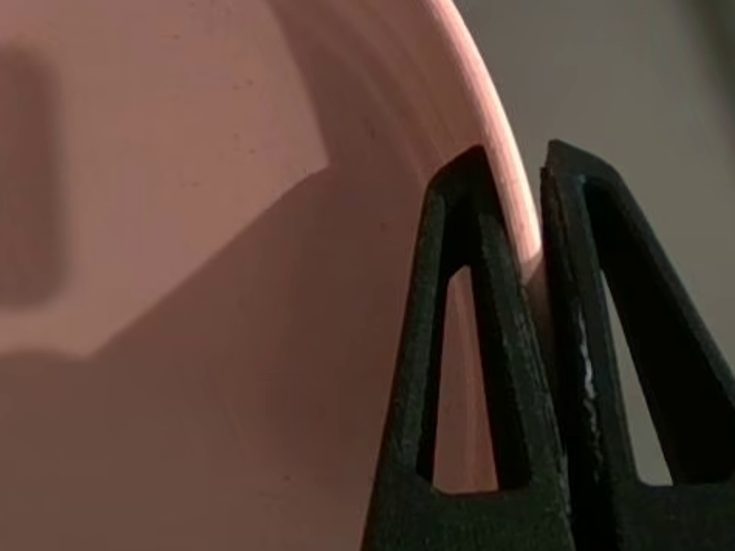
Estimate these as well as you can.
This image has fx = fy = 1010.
depth reading for the spot at pixel <50, 17>:
21.2 cm
depth at the spot at pixel <157, 58>:
20.0 cm
straight-line distance the spot at pixel <225, 155> to the spot at pixel <135, 251>:
2.9 cm
measured distance the spot at pixel <50, 17> to the spot at pixel <157, 58>:
2.9 cm
camera range to the spot at pixel <135, 251>:
20.6 cm
Euclidean distance the spot at pixel <153, 48> to the spot at pixel <34, 184>:
4.2 cm
